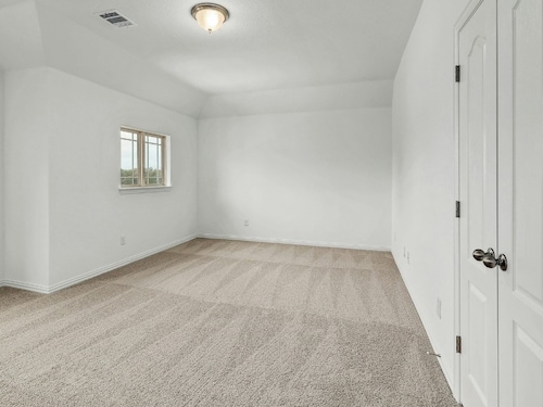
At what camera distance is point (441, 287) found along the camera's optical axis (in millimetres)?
2148

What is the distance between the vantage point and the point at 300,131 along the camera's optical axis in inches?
232

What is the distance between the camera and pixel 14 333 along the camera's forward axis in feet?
8.08

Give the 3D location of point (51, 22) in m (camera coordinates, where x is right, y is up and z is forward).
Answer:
(-2.05, 1.69, 2.87)

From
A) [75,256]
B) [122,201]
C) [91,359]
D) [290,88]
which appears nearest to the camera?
[91,359]

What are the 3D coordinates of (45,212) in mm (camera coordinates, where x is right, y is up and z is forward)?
(-2442, -93, 3343)

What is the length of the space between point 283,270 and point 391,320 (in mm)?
1748

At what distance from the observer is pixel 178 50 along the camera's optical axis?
3747mm

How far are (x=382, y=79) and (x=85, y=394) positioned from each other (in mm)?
5103

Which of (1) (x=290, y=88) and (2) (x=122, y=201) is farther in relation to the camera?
(1) (x=290, y=88)

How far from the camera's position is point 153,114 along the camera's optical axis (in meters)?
5.00

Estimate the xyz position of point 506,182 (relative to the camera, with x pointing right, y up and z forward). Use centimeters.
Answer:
(88, 8, 123)

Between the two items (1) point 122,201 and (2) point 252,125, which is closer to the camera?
(1) point 122,201

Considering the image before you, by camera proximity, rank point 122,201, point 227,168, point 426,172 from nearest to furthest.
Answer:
point 426,172 < point 122,201 < point 227,168

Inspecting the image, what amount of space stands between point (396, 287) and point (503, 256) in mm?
2583

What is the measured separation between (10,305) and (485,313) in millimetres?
3830

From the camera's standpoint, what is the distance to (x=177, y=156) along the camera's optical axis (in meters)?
5.73

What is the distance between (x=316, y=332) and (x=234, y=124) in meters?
4.62

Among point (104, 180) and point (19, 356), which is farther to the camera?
point (104, 180)

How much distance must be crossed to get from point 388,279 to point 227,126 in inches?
160

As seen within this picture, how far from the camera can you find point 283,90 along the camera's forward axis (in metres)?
5.43

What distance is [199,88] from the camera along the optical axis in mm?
5409

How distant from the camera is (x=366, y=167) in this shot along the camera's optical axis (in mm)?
5607
